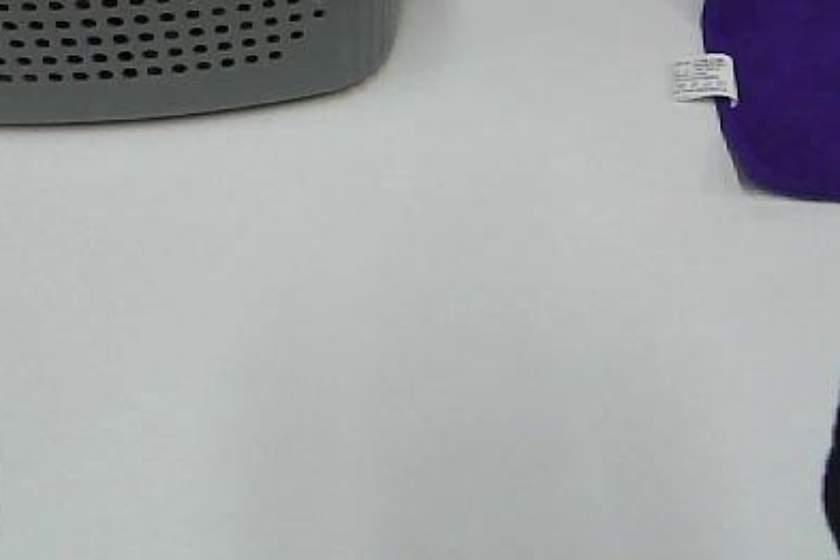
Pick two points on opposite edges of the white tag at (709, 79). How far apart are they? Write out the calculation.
Physical size ≈ 2.7 cm
Opposite edges: (674, 79), (734, 79)
Size in the image = 734 - 674 = 60 px
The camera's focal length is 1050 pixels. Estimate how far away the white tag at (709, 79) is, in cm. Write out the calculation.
Depth = focal length * physical size / size in the image = 1050 * 2.7 / 60 = 47.2 cm
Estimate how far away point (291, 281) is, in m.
0.43
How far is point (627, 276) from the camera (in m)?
0.43
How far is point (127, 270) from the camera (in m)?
0.43
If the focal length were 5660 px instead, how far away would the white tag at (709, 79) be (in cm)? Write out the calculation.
Depth = focal length * physical size / size in the image = 5660 * 2.7 / 60 = 254.7 cm
